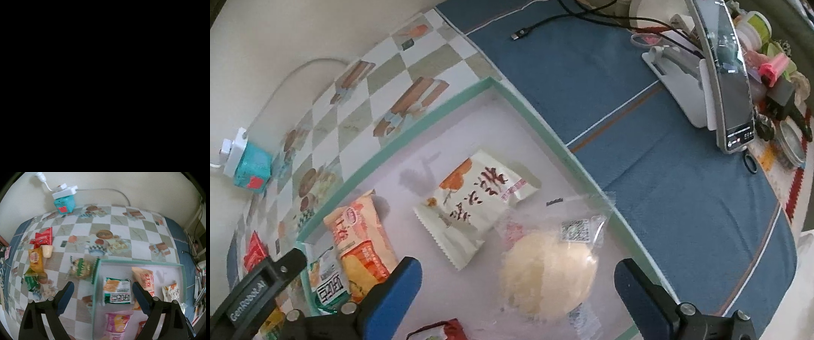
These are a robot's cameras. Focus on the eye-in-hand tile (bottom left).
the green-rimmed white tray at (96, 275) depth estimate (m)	0.16
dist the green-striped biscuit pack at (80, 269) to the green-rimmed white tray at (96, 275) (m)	0.04
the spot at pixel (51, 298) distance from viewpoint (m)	0.07
